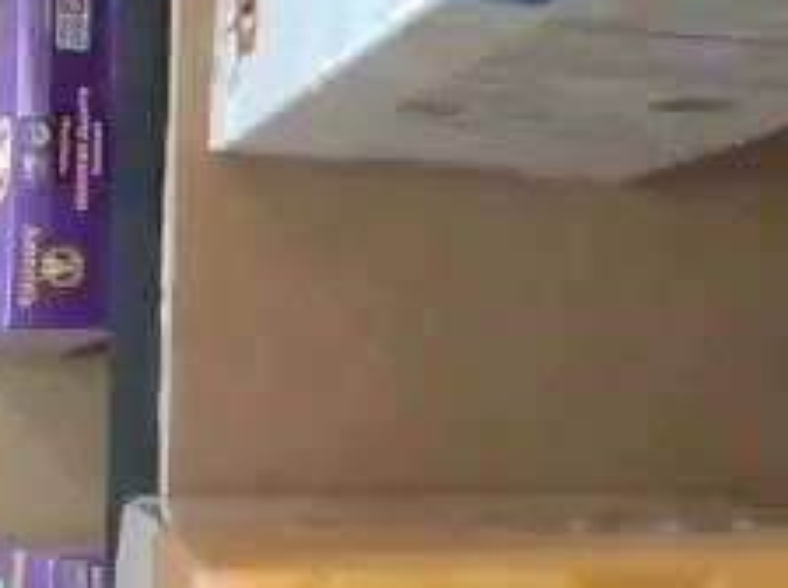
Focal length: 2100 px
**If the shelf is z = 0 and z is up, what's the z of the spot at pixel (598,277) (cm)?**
0.0 cm

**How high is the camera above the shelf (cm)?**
34.3 cm

